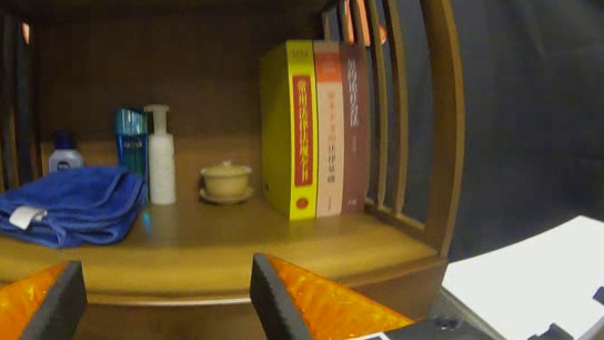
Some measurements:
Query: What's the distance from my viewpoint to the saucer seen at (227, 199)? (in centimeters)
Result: 55.7 cm or so.
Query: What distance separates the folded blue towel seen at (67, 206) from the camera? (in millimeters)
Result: Maybe 347 mm.
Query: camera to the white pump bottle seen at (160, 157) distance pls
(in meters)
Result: The camera is 0.544 m from the white pump bottle seen at (160, 157).
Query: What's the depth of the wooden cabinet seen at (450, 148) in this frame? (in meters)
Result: Its depth is about 0.353 m.
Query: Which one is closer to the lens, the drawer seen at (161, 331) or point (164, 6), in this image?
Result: The drawer seen at (161, 331) is closer.
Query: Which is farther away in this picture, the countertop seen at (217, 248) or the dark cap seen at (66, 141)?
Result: I'd go with the dark cap.
